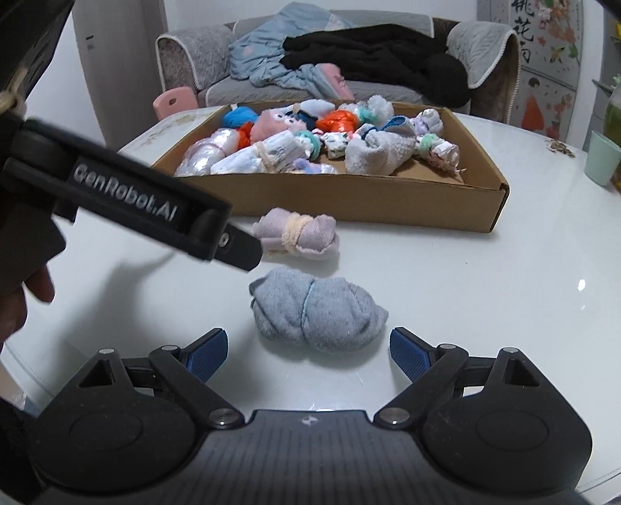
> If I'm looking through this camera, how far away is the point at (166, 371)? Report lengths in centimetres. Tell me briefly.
About 7.4 centimeters from the camera.
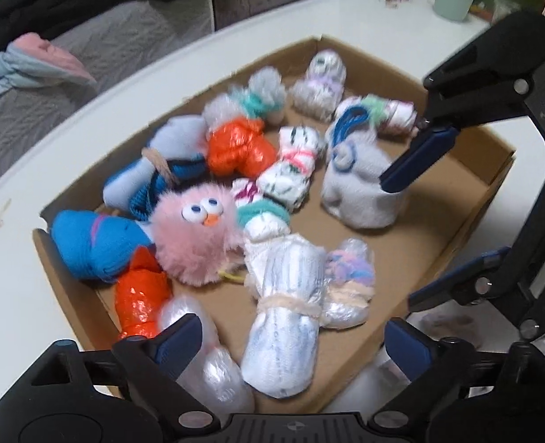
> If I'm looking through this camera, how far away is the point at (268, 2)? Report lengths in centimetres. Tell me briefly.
About 129.7 centimeters from the camera.
